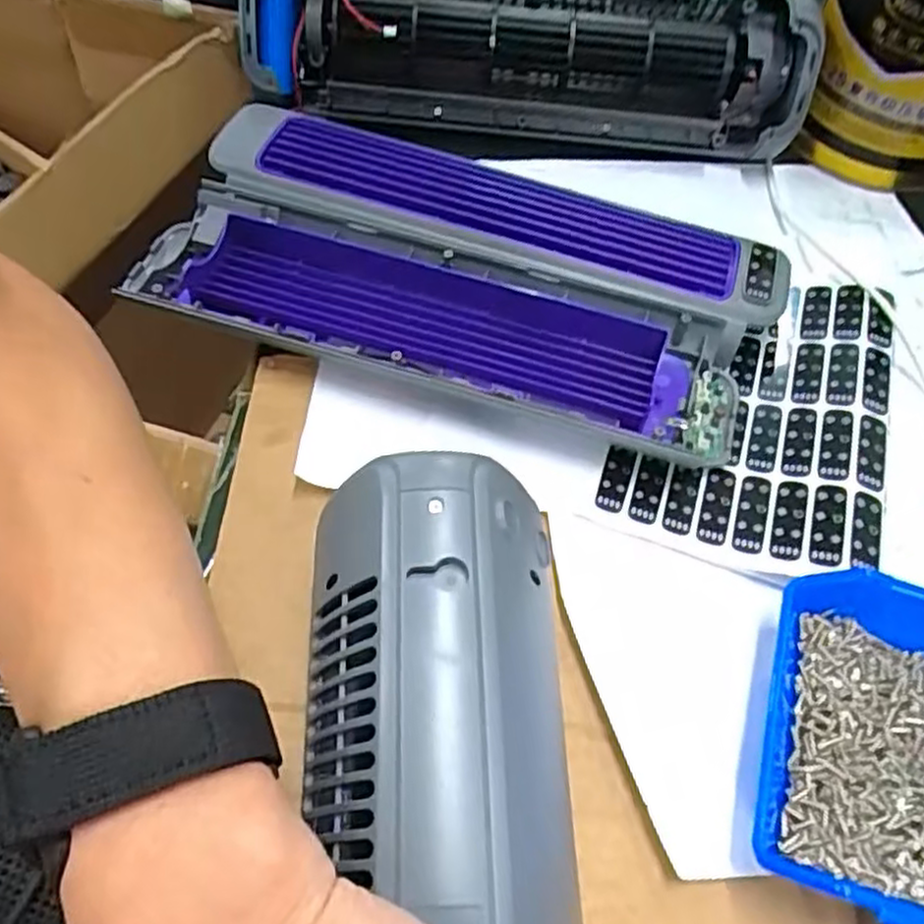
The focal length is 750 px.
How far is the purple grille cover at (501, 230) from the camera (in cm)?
37.3
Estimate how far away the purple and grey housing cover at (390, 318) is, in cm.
35.3
